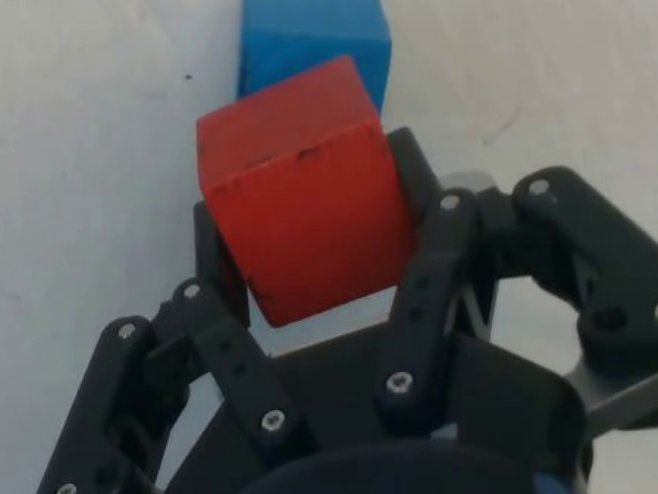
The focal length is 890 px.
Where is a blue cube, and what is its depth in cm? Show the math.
Position in the image: (312, 37)
Opposite edges: (239, 38), (391, 52)
Size in the image = √((391 − 239)² + (52 − 38)²) = 153 px
Real size ≈ 4.9 cm
Depth = focal length × real size / size in the image = 890 × 4.9 / 153 = 28.5 cm
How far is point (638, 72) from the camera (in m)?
0.34
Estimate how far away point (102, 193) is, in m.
0.38
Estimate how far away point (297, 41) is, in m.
0.29
